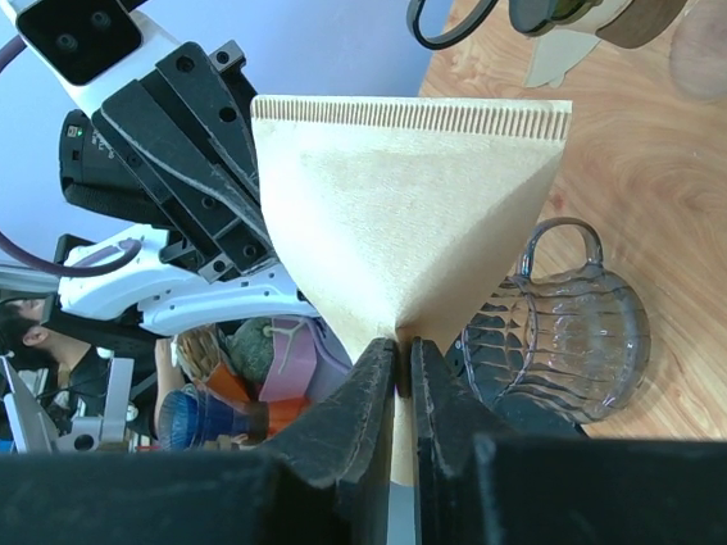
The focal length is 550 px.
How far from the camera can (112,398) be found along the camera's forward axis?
2.605 ft

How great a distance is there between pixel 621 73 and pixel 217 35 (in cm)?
48.9

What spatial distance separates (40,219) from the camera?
2.510 ft

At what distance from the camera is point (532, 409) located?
43.4 centimetres

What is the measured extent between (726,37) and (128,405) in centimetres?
81.5

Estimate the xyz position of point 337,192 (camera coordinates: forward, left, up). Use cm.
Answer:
(16.1, 0.7, 2.3)

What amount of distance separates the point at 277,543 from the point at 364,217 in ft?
0.390

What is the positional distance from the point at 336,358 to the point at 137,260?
44.2 centimetres

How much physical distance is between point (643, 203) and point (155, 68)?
1.029ft

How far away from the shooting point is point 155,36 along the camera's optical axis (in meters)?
0.269

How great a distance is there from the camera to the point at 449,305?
0.471 ft

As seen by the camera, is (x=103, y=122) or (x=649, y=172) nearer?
(x=103, y=122)

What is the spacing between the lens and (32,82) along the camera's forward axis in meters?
0.669

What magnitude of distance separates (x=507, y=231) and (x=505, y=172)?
1.5 cm

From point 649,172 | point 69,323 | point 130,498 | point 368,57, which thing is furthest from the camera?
point 368,57

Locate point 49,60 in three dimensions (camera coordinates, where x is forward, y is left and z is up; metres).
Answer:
(0.253, 0.138, 0.093)

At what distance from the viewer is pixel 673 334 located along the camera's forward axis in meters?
0.333

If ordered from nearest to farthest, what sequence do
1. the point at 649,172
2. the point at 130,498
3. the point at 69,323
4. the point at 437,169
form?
the point at 130,498 < the point at 437,169 < the point at 649,172 < the point at 69,323

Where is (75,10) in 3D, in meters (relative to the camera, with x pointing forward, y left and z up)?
(0.246, 0.124, 0.113)

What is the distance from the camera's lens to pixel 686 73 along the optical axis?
351mm

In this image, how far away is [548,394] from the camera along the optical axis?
35.1 centimetres

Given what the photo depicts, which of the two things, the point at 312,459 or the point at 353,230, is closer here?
the point at 312,459

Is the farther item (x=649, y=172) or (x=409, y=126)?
(x=649, y=172)
